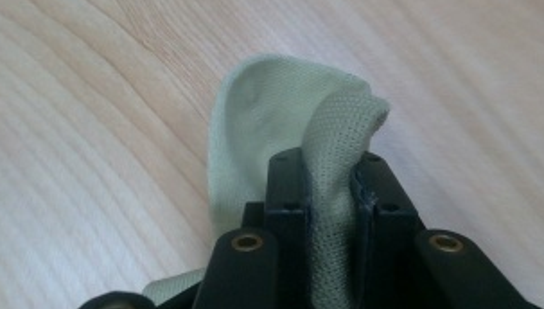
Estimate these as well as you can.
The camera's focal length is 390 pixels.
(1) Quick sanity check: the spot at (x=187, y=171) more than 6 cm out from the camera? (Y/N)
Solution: Y
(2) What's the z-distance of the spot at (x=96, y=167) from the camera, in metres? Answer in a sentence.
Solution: Looking through the camera, the spot at (x=96, y=167) is about 0.133 m away.
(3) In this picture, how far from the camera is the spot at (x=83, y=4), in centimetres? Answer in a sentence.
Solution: The depth of the spot at (x=83, y=4) is 15.7 cm.
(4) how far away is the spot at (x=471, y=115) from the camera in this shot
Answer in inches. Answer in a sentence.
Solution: The spot at (x=471, y=115) appears at a camera distance of 5.4 in.
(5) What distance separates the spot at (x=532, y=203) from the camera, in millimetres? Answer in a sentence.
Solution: The distance between the lens and the spot at (x=532, y=203) is 126 mm.
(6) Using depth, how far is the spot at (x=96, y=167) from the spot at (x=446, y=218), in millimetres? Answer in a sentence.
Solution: A straight line from the spot at (x=96, y=167) to the spot at (x=446, y=218) would be 117 mm long.
